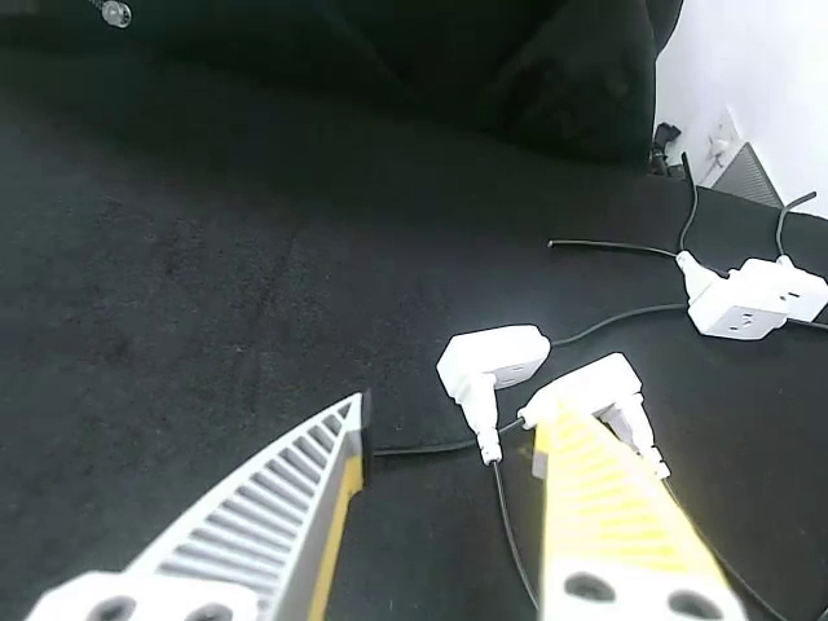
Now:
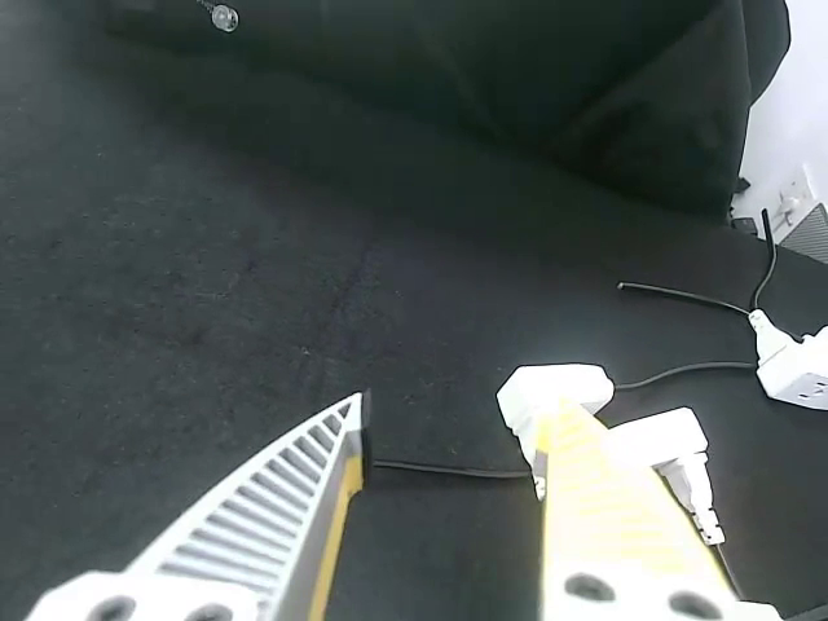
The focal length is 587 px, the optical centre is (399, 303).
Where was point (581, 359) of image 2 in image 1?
[515, 320]
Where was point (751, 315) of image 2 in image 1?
[677, 256]
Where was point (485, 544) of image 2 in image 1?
[436, 513]
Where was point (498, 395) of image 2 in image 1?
[438, 366]
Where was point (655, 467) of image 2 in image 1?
[596, 415]
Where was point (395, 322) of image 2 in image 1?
[327, 307]
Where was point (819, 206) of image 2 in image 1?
[746, 145]
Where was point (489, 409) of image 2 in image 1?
[430, 382]
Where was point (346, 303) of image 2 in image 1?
[275, 294]
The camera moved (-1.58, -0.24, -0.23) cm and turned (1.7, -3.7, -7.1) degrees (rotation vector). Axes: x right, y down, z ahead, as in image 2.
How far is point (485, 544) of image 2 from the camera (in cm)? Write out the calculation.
In image 1: (436, 513)
Lens distortion: small
Corrected for the turn = (436, 513) rotated by (-1.7, 3.7, 7.1) degrees = (447, 539)
Parallax in x = 447 - 485 = -38 px
Pixels from centre = 447 - 399 = 48 px
Depth = (focal length · move right - pixels from centre · move ahead) / parallax = (587 · (-1.58) - 48 · (-0.23)) / (-38) = (-927.46 - (-11.04)) / (-38) = -916.42 / (-38) = 24.1 cm
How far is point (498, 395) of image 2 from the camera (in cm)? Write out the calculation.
In image 1: (438, 366)
Lens distortion: small
Corrected for the turn = (438, 366) rotated by (-1.7, 3.7, 7.1) degrees = (467, 391)
Parallax in x = 467 - 498 = -31 px
Pixels from centre = 467 - 399 = 68 px
Depth = (focal length · move right - pixels from centre · move ahead) / parallax = (587 · (-1.58) - 68 · (-0.23)) / (-31) = (-927.46 - (-15.64)) / (-31) = -911.82 / (-31) = 29.4 cm
